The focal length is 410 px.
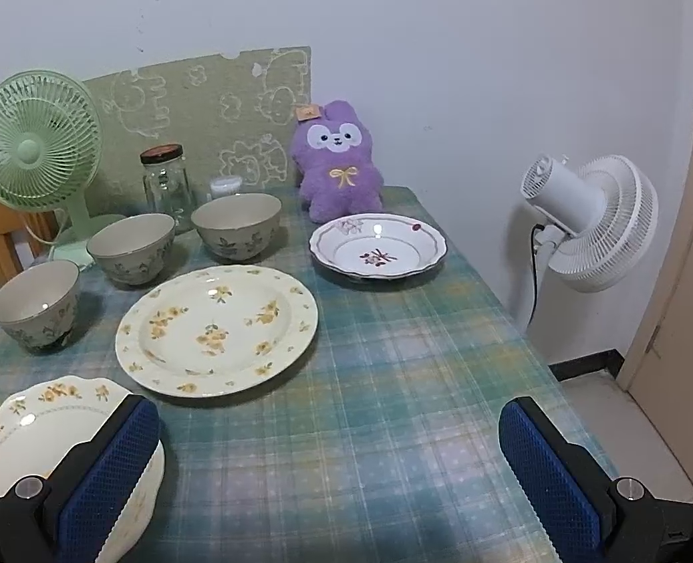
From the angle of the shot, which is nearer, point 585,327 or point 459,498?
point 459,498

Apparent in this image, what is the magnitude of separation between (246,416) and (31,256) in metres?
0.762

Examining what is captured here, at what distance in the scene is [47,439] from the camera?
0.276m

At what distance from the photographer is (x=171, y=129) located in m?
0.679

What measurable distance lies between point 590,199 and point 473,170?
258mm

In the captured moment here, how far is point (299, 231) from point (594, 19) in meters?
0.815

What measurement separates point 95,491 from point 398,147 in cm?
78.6

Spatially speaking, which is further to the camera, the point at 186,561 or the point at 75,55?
the point at 75,55

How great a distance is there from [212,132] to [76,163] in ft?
0.926

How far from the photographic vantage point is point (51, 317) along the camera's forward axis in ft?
1.169

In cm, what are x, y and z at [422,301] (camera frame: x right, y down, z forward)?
(8.7, 2.4, 47.1)

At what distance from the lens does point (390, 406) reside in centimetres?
34.2

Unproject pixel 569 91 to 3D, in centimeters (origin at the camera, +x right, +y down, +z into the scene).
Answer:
(50.2, -42.1, 75.1)

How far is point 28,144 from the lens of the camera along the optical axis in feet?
1.352

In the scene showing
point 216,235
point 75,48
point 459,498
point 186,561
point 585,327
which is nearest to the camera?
point 186,561

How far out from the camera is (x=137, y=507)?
0.227m

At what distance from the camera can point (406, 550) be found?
0.229m

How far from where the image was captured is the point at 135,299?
0.487m

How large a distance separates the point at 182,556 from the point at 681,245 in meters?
1.355

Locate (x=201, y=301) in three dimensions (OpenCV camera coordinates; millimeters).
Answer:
(-167, 24, 455)

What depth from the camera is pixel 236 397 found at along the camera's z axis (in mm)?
352

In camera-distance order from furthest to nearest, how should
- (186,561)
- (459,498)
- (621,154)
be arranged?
(621,154), (459,498), (186,561)
